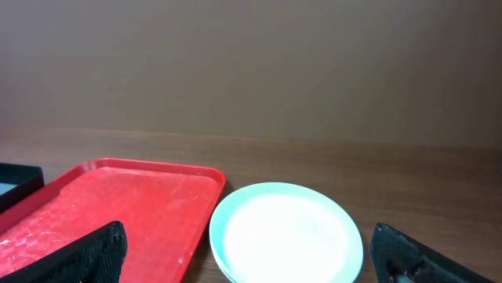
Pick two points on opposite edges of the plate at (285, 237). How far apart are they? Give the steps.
Actual size ~ 18.2 cm
Opposite edges: (209, 232), (358, 232)
Size in the image = 358 - 209 = 149 px
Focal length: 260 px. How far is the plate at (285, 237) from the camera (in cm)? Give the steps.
Depth = focal length * actual size / size in the image = 260 * 18.2 / 149 = 31.8 cm
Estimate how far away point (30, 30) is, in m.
0.62
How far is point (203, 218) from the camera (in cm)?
36.0
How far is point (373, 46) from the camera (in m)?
0.52
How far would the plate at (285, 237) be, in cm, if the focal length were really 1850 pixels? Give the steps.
Depth = focal length * actual size / size in the image = 1850 * 18.2 / 149 = 226.0 cm
